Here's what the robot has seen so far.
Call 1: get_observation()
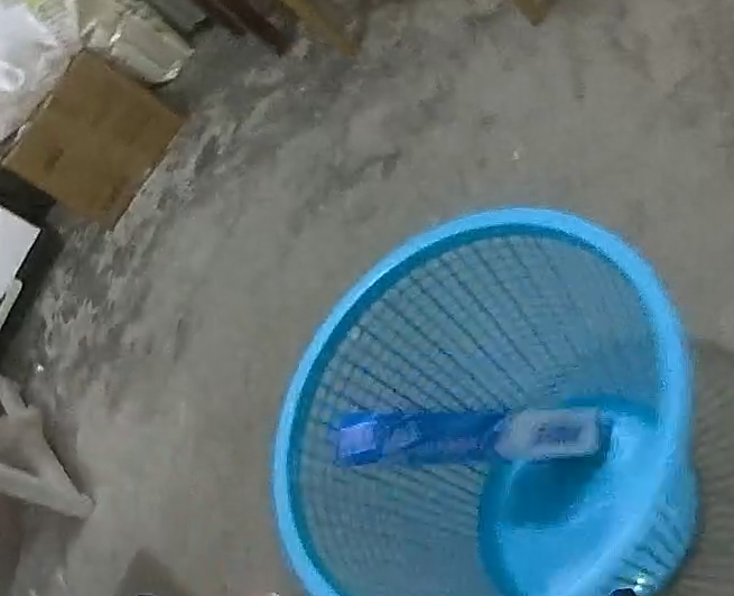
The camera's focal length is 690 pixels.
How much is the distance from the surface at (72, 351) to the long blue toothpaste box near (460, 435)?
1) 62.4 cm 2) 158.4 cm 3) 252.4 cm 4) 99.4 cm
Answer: 4) 99.4 cm
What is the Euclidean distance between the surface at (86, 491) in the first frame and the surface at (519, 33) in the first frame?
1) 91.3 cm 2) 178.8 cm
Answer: 1) 91.3 cm
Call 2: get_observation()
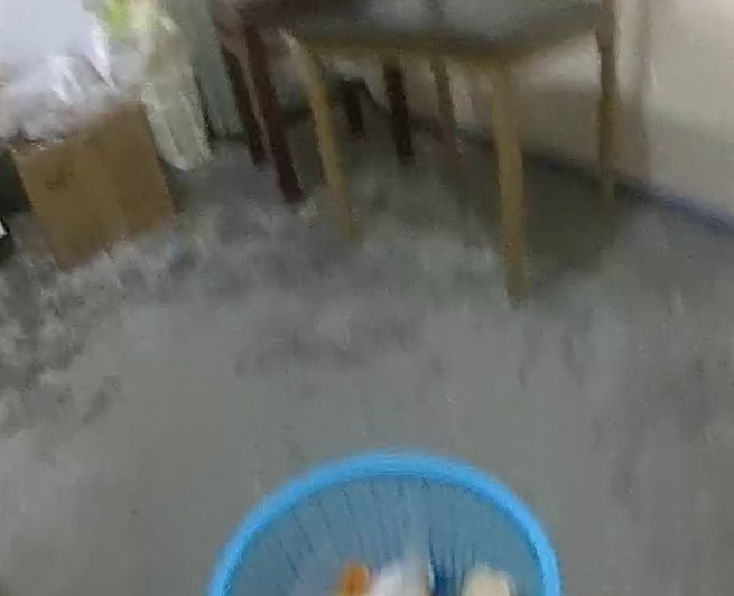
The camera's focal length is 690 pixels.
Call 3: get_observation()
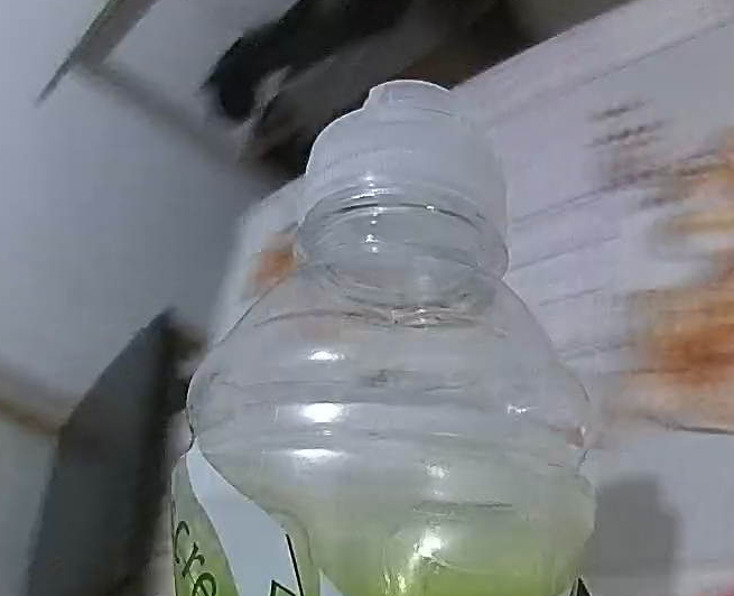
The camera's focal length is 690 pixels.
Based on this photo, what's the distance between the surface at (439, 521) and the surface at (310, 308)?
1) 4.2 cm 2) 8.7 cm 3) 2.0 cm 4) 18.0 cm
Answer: 1) 4.2 cm
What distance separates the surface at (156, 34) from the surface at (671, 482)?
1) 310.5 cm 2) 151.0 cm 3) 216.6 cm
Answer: 2) 151.0 cm
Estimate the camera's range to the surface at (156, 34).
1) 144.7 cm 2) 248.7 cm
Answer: 1) 144.7 cm
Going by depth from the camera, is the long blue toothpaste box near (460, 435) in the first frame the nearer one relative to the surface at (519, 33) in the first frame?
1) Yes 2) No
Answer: 1) Yes
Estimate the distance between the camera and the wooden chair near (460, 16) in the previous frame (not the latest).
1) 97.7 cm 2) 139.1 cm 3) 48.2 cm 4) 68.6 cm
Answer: 1) 97.7 cm
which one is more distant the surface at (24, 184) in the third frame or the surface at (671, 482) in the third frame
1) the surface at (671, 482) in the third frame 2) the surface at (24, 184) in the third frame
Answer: 2) the surface at (24, 184) in the third frame
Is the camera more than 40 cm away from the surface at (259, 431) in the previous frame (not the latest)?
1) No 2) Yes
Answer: 2) Yes
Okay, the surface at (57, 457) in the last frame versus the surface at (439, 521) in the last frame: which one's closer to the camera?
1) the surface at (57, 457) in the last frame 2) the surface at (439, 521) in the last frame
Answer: 2) the surface at (439, 521) in the last frame
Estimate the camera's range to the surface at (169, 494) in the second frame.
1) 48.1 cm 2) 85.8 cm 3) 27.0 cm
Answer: 2) 85.8 cm
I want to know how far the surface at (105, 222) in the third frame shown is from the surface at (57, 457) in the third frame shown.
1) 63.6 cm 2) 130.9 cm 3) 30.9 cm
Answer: 1) 63.6 cm
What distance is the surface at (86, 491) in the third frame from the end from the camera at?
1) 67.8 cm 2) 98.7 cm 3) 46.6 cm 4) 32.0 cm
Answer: 2) 98.7 cm
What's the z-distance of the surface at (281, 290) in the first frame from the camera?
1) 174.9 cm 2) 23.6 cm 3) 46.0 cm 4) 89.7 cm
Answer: 4) 89.7 cm
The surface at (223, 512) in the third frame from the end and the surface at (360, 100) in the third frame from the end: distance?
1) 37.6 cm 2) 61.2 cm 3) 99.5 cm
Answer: 2) 61.2 cm
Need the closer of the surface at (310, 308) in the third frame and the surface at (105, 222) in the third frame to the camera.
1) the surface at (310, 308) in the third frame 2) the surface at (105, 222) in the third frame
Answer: 1) the surface at (310, 308) in the third frame
